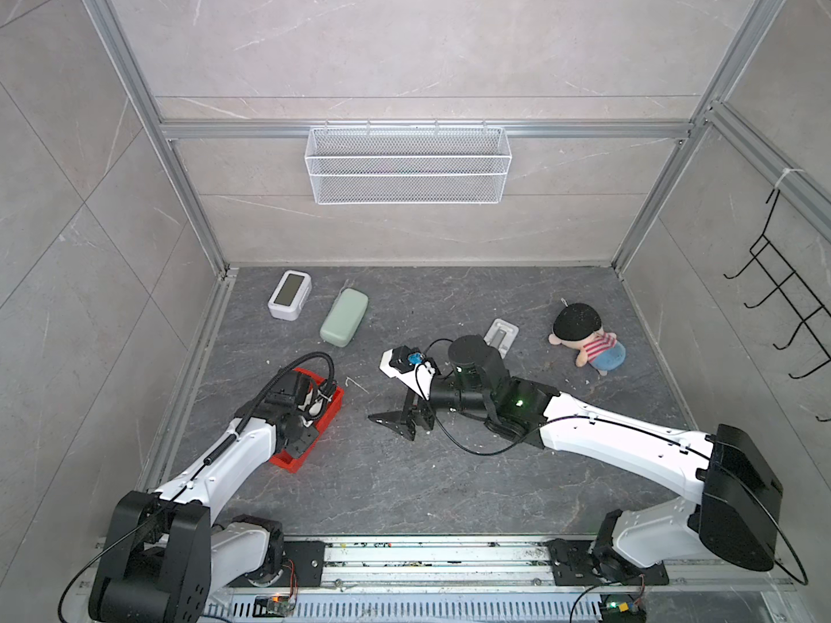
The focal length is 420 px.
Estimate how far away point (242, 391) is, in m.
0.97
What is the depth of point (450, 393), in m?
0.64
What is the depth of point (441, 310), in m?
1.13
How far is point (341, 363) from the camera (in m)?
1.02
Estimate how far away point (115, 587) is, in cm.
41.0
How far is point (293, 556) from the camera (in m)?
0.76
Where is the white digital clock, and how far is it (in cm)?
(292, 291), 111.6 cm
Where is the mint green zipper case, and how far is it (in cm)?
(339, 328), 104.7 cm
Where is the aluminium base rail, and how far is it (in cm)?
(274, 579), 72.3 cm
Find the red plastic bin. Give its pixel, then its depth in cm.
(281, 460), 81.1 cm
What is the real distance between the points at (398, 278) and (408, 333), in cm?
19.6
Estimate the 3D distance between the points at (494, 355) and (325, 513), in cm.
49.6
